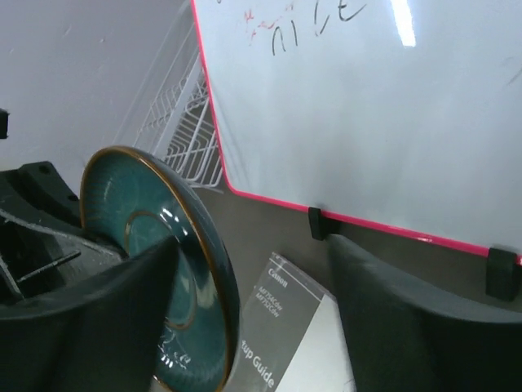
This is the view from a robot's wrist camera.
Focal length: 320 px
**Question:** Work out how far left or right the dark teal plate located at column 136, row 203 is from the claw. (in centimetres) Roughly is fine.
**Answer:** left by 6 cm

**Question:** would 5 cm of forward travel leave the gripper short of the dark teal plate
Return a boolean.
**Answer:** false

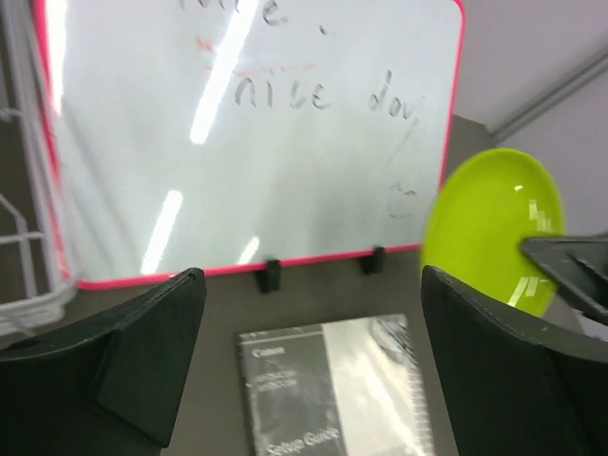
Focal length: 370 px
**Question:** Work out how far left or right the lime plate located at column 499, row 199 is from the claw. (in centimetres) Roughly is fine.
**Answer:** right by 15 cm

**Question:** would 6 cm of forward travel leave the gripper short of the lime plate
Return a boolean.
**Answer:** true

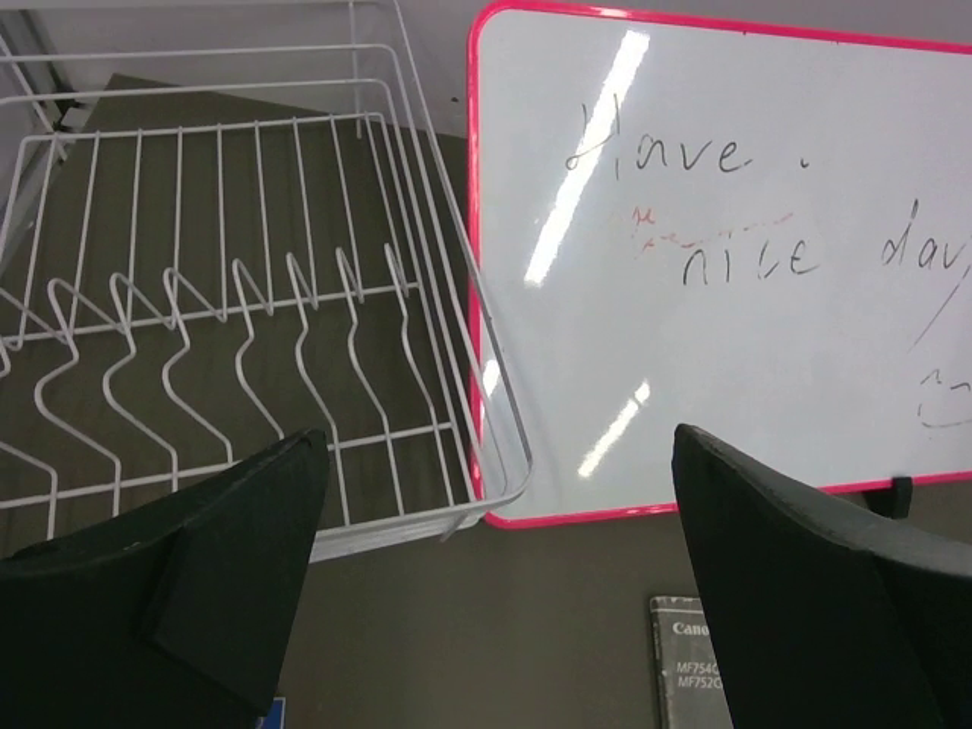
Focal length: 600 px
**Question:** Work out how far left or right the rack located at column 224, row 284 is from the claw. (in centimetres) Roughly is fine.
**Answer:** left by 19 cm

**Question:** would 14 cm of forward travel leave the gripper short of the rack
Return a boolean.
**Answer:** true

